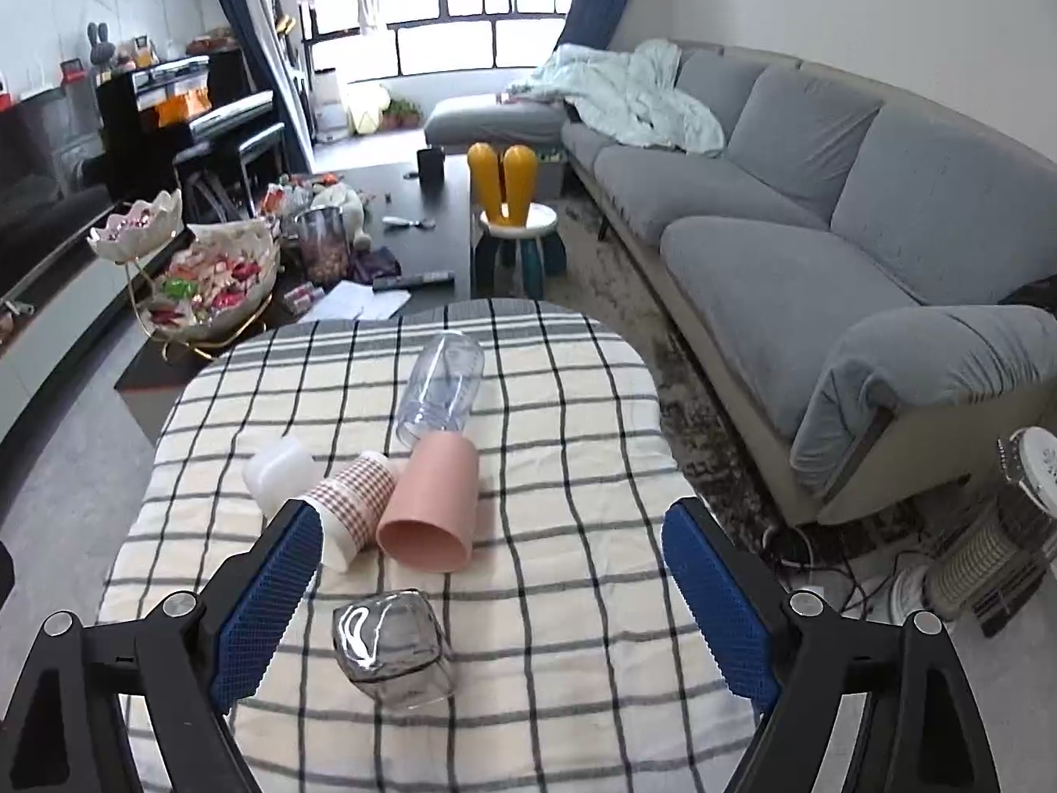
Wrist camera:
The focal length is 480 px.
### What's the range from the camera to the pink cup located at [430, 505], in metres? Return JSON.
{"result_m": 0.340}

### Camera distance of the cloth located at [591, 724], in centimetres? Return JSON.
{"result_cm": 26.4}

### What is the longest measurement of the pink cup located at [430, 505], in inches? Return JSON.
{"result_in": 4.7}

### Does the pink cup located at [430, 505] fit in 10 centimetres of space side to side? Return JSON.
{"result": true}

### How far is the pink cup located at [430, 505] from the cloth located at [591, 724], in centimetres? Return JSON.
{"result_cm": 20.0}

